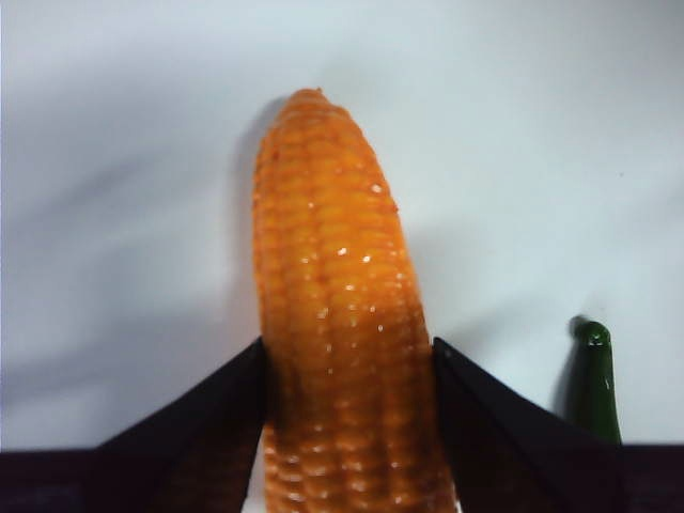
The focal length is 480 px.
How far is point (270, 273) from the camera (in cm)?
12.1
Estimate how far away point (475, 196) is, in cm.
17.9
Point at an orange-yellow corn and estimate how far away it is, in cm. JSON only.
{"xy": [353, 437], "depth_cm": 10.7}
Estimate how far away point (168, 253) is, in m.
0.157
